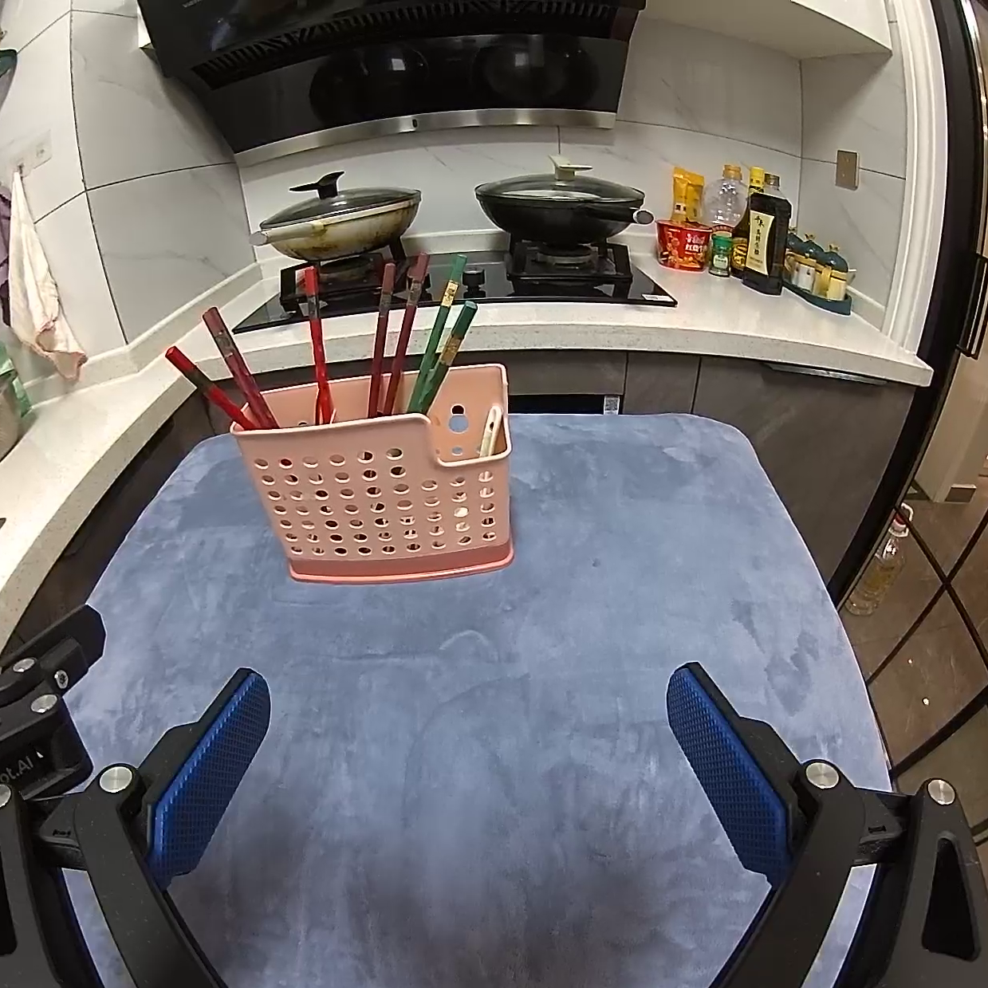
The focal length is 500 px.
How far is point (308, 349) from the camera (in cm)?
67.3
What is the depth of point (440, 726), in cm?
29.8
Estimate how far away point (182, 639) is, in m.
0.355
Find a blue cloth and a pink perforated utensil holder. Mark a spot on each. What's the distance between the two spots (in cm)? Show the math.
Blue cloth: pixel (468, 829), depth ≈ 24.8 cm
Pink perforated utensil holder: pixel (397, 498), depth ≈ 33.5 cm
Gap across the image ≈ 20.0 cm
Depth gap = 33.5 - 24.8 = 8.7 cm
Distance = sqrt(gap across the image^2 + depth gap^2) = sqrt(20.0^2 + 8.7^2) = 21.8 cm
